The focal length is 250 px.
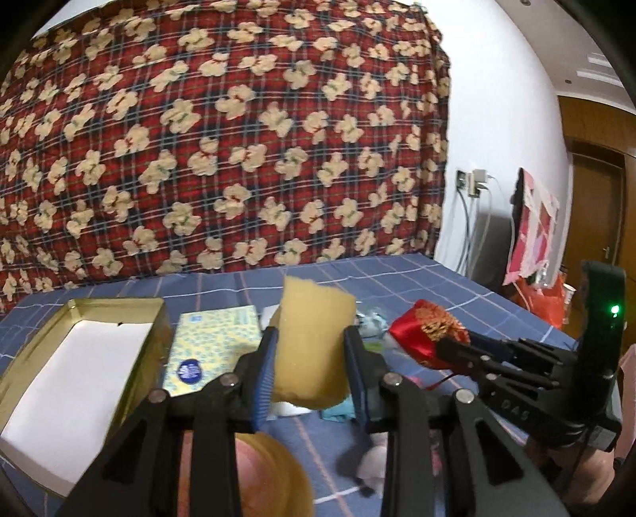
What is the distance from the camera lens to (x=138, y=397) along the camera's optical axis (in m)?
0.15

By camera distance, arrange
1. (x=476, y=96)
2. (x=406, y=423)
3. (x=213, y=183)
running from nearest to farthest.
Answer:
(x=406, y=423)
(x=213, y=183)
(x=476, y=96)

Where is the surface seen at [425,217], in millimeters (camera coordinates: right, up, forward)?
(346, 165, 664)

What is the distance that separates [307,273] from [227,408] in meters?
0.47

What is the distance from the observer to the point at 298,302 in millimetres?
124

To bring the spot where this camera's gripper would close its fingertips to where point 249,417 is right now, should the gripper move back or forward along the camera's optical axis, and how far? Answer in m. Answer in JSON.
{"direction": "back", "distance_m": 0.066}

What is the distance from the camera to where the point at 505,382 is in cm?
9.9

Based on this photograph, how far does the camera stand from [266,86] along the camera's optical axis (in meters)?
0.38

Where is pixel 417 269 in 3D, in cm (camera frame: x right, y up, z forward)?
(27.5, 0.6, 58.5)

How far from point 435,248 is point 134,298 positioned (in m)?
0.81

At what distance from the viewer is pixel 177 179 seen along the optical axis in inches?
15.45

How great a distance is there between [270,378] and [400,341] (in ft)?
0.42

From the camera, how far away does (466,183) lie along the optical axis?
0.73m

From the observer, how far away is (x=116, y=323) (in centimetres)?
27.9

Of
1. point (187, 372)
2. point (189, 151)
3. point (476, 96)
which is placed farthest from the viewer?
point (476, 96)

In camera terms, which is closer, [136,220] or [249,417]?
[249,417]

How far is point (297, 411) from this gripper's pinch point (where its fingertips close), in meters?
0.10

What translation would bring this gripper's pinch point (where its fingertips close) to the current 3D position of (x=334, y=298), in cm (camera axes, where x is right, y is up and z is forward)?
(1.3, 2.0, 0.1)

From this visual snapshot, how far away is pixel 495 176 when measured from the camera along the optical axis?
76.3cm

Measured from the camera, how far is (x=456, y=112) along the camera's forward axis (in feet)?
2.02

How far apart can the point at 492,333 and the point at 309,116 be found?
0.56 metres

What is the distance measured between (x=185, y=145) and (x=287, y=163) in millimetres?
216

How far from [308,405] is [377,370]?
0.04 metres

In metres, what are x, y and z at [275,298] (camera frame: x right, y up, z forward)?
(-0.061, -0.046, 0.415)

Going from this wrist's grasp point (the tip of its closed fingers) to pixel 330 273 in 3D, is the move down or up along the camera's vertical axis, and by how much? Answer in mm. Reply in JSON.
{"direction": "up", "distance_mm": 32}

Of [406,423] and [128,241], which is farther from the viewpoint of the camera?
[128,241]
